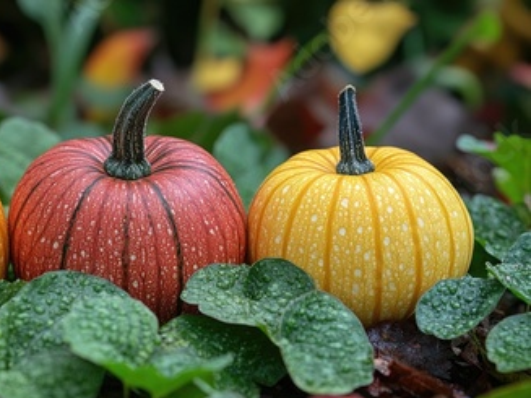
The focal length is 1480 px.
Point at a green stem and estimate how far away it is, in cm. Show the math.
Location: (434, 72)
Opposite edges: (369, 140), (491, 12)
Apparent span = sqrt((491 - 369)^2 + (140 - 12)^2) = 177 px
Physical span ≈ 9.5 cm
Distance = focal length * physical span / apparent span = 1480 * 9.5 / 177 = 79.4 cm
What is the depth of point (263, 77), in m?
1.034
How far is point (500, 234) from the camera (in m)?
0.688
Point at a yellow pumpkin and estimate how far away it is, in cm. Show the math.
Location: (362, 221)
Opposite edges: (262, 184), (468, 262)
Apparent span = sqrt((468 - 262)^2 + (262 - 184)^2) = 220 px
Physical span ≈ 9.0 cm
Distance = focal length * physical span / apparent span = 1480 * 9.0 / 220 = 60.5 cm
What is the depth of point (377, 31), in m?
1.057
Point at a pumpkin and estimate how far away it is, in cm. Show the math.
Location: (127, 210)
Opposite edges: (10, 205), (244, 215)
Apparent span = sqrt((244 - 10)^2 + (215 - 205)^2) = 234 px
Physical span ≈ 9.6 cm
Distance = focal length * physical span / apparent span = 1480 * 9.6 / 234 = 60.7 cm
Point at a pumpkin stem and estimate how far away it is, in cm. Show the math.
Location: (132, 134)
Opposite edges: (120, 177), (146, 82)
Apparent span = sqrt((146 - 120)^2 + (177 - 82)^2) = 98 px
Physical span ≈ 4.1 cm
Distance = focal length * physical span / apparent span = 1480 * 4.1 / 98 = 61.9 cm
